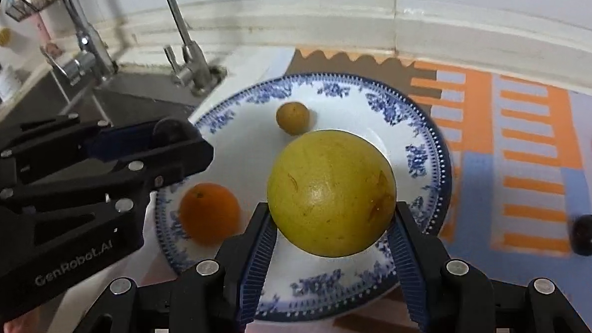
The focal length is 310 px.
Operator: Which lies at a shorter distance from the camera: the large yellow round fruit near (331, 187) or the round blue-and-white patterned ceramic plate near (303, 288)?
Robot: The large yellow round fruit
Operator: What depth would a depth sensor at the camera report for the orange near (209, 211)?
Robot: 16.8 cm
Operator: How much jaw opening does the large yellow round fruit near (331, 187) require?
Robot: 4.4 cm
